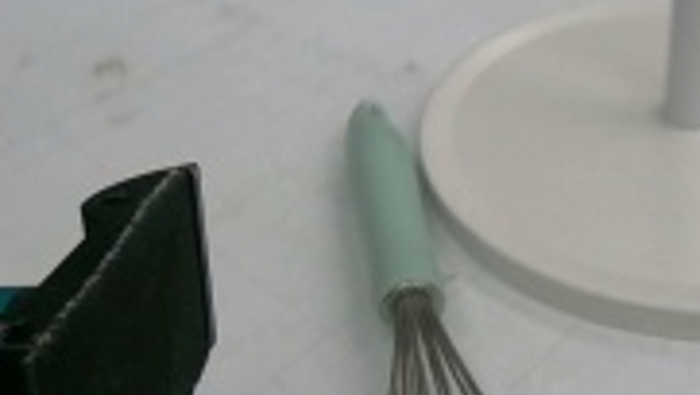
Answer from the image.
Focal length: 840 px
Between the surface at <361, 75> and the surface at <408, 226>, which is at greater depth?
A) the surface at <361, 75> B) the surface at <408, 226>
A)
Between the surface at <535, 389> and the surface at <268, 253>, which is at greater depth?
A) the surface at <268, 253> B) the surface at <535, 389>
A)
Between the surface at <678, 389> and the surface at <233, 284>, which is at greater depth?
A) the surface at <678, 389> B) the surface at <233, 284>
B)
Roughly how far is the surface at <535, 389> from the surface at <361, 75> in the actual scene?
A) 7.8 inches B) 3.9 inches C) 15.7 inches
A)
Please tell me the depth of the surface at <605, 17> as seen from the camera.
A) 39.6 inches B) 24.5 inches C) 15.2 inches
C)
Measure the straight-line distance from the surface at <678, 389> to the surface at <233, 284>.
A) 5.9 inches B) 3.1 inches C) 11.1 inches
A)
